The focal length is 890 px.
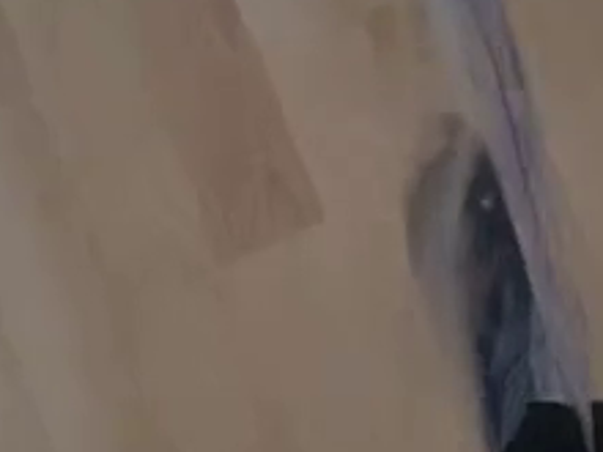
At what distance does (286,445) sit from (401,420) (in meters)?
0.044

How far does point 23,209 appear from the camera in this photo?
1.224 feet

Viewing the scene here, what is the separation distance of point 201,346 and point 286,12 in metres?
0.130

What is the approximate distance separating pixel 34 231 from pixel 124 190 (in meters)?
0.039

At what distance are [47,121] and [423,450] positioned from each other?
19.1 centimetres

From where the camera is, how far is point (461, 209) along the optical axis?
326mm

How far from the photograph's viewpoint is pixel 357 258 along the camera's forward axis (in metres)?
0.334

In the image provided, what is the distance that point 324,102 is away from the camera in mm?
343

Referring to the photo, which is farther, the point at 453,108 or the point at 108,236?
the point at 108,236

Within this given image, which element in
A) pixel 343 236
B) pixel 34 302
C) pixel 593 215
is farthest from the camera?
pixel 34 302

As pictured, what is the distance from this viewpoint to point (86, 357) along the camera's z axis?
0.361 metres

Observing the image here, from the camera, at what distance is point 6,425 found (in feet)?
1.205

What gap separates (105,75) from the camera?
0.369 metres

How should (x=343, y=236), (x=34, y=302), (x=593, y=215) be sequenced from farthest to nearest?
(x=34, y=302), (x=343, y=236), (x=593, y=215)

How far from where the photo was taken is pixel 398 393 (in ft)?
1.067

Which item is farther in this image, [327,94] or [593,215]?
[327,94]

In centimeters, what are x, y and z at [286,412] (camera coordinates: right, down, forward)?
(-0.5, 6.9, 33.7)

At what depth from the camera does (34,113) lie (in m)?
0.375

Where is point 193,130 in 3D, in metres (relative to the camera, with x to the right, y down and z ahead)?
(-0.038, -0.036, 0.357)

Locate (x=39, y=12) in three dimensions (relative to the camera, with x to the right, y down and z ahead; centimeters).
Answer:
(-9.7, -8.1, 37.8)

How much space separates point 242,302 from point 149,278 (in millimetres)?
37

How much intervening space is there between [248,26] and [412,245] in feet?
0.343
